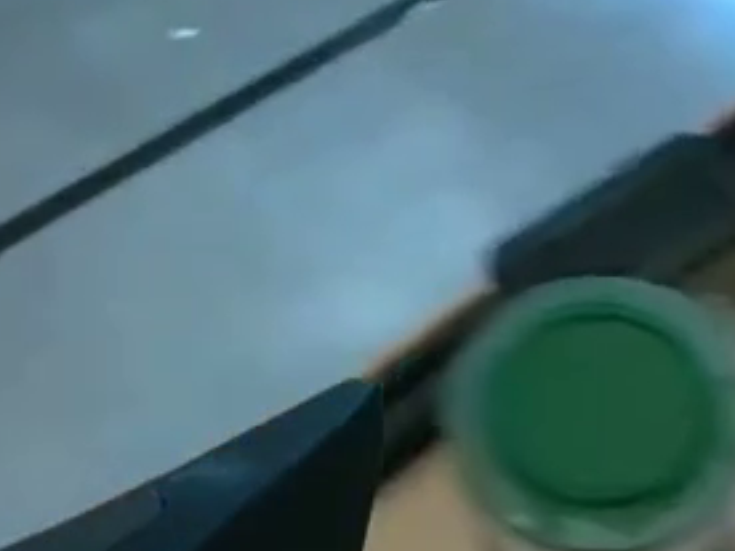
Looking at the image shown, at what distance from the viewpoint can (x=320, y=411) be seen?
0.10m

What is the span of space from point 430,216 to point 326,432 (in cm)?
132.5

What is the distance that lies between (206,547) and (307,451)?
19 mm

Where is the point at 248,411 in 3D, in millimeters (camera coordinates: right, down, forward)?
(-154, 186, 1247)

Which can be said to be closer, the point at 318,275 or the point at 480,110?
the point at 318,275

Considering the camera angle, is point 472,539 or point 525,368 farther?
point 472,539

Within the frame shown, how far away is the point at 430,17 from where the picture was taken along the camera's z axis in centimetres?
176.3

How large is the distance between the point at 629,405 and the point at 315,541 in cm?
5.2

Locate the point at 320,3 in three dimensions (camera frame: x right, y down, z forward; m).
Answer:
(-0.089, -0.569, 1.869)

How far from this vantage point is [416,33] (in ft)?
5.70

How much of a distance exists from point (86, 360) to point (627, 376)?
1.35 meters

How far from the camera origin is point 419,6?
1.79 m

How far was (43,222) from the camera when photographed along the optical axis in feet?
5.40

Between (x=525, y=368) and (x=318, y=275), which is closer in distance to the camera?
(x=525, y=368)

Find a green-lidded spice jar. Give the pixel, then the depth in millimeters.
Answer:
(595, 453), 116 millimeters

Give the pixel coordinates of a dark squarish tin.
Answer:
(621, 227)

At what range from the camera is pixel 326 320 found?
1.32 metres

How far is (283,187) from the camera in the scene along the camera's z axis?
1540 mm

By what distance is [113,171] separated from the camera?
5.520 feet
